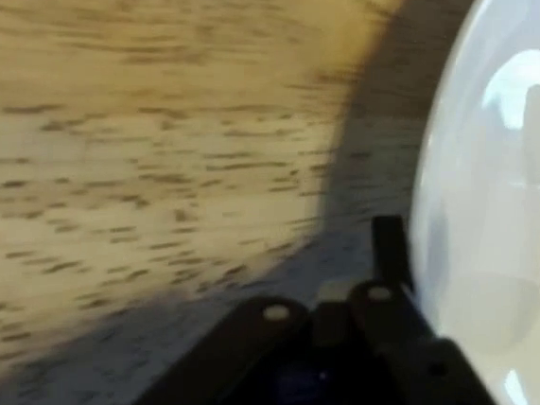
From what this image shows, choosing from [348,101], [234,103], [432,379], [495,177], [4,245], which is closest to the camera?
[432,379]

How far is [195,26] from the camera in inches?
5.16

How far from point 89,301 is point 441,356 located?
0.208 ft

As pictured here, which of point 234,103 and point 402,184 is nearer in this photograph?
point 234,103

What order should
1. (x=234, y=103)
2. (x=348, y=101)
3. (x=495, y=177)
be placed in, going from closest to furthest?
(x=234, y=103) → (x=348, y=101) → (x=495, y=177)

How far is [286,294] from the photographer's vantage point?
0.160 meters

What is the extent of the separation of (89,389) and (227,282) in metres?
0.033

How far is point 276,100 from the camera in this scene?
148mm

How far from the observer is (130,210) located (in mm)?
130

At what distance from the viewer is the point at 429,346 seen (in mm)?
101

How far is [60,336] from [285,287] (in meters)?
0.052

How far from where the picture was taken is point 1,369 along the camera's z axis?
0.120 meters

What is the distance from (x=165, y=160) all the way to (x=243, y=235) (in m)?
0.026

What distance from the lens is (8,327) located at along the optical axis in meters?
0.119

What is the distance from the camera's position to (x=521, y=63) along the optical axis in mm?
193

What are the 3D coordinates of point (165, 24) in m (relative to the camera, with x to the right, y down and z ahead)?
(-0.019, -0.032, 0.127)

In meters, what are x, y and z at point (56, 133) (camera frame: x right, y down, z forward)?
(-0.034, -0.011, 0.118)

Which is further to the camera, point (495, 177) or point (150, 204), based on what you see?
point (495, 177)

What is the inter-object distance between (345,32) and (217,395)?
90 mm

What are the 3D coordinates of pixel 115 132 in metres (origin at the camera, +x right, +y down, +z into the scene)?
(-0.027, -0.012, 0.125)

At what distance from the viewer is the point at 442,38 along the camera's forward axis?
0.181 meters

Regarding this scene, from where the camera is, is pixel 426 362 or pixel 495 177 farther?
pixel 495 177
